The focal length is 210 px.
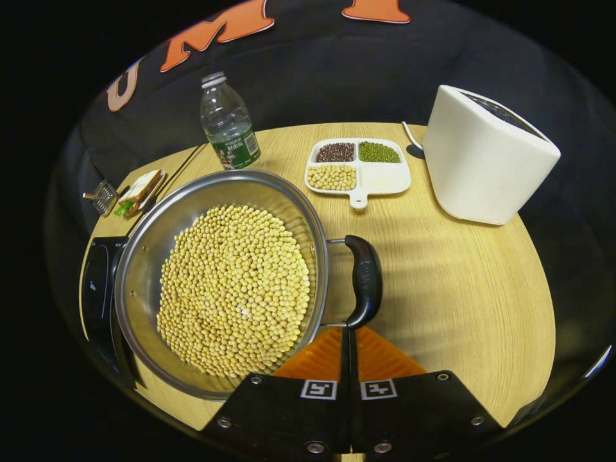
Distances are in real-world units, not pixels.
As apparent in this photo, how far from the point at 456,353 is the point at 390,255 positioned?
0.479 ft

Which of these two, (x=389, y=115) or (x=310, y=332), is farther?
(x=389, y=115)

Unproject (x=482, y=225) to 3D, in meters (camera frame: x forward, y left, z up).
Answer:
(0.208, -0.236, 0.011)

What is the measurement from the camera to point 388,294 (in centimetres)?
18.5

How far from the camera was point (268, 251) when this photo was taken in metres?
0.23

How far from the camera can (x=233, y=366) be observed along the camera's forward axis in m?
0.15

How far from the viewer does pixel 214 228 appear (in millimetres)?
262

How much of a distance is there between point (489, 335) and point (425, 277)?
0.11 meters

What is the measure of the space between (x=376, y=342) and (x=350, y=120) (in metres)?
0.55

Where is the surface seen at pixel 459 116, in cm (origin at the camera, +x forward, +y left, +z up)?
(15.4, -16.5, 15.6)

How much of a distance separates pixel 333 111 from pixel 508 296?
1.851 ft

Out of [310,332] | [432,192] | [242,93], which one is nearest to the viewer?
[310,332]

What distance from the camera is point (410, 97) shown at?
1.189ft

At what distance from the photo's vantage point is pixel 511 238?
18.4cm

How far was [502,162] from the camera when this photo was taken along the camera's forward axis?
0.12 meters

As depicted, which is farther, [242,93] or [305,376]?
[242,93]

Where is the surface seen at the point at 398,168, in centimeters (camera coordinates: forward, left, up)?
(27.5, -13.3, 10.9)

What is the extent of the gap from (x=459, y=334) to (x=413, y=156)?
333mm

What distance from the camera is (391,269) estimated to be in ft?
0.66

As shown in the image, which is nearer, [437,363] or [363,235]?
[437,363]

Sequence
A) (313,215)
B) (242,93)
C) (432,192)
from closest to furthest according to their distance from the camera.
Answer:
(313,215)
(432,192)
(242,93)

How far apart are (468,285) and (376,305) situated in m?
0.14

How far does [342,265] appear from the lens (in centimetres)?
21.7
